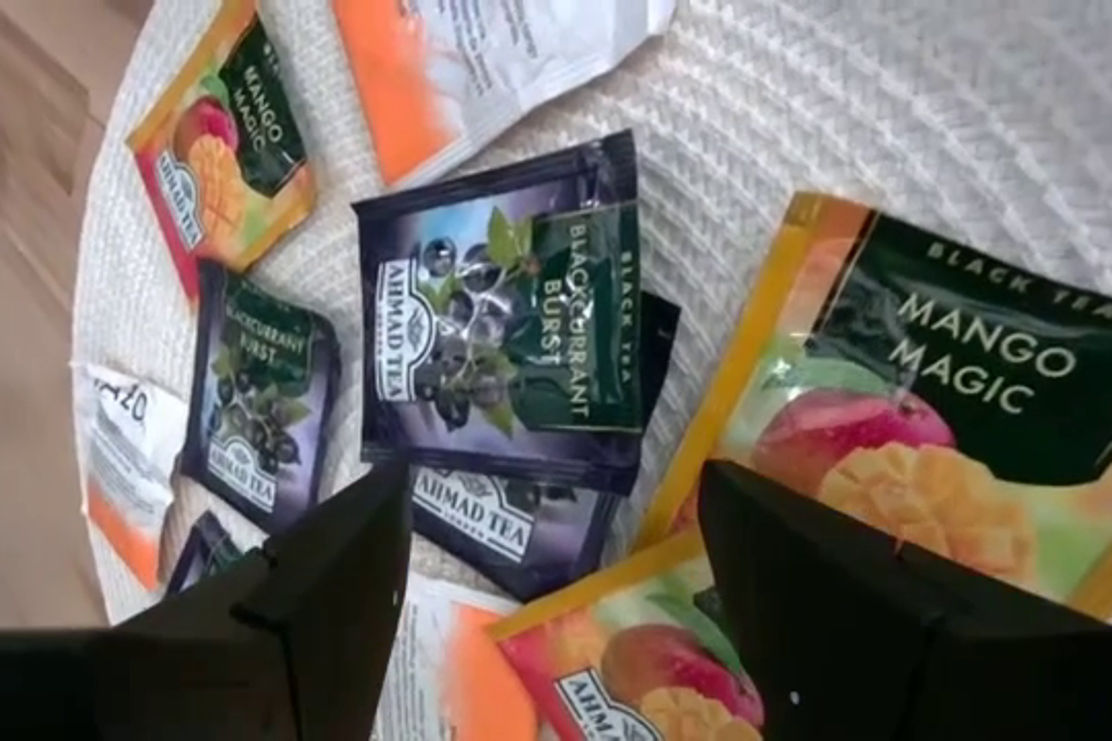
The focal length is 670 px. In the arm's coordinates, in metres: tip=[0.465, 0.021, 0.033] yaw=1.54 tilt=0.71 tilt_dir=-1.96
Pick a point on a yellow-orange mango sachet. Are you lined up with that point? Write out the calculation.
Yellow-orange mango sachet: pixel (948, 420)
Where the gripper would land, going straight down: (644, 456)
Offset right in the image ≈ 0.049 m
Offset up in the image ≈ 0.013 m
Image right, in the arm's axes = (cos(yaw), sin(yaw)) = (cos(1.54), sin(1.54)) = (0.031, 1.000)
Image up, in the arm's axes = (-sin(yaw), cos(yaw)) = (-1.000, 0.031)
Move = offset right × image right + offset up × image up = 0.049 × (0.031, 1.000) + 0.013 × (-1.000, 0.031) = (-0.011, 0.049) m
New position = tip + move = (0.465, 0.021) + (-0.011, 0.049) = (0.454, 0.070) m
Length of the move = √((-0.011)² + 0.049²) = 0.050 m
Lined up (within 0.02 m)? 0.050 ≥ 0.02, so no
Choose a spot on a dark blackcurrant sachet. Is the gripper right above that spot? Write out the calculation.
Dark blackcurrant sachet: pixel (503, 309)
Where the gripper would land, going straight down: (644, 456)
Offset right in the image ≈ -0.033 m
Offset up in the image ≈ 0.028 m
Image right, in the arm's axes = (cos(yaw), sin(yaw)) = (cos(1.54), sin(1.54)) = (0.031, 1.000)
Image up, in the arm's axes = (-sin(yaw), cos(yaw)) = (-1.000, 0.031)
Move = offset right × image right + offset up × image up = -0.033 × (0.031, 1.000) + 0.028 × (-1.000, 0.031) = (-0.029, -0.032) m
New position = tip + move = (0.465, 0.021) + (-0.029, -0.032) = (0.436, -0.011) m
Length of the move = √((-0.029)² + (-0.032)²) = 0.043 m
Lined up (within 0.02 m)? 0.043 ≥ 0.02, so no
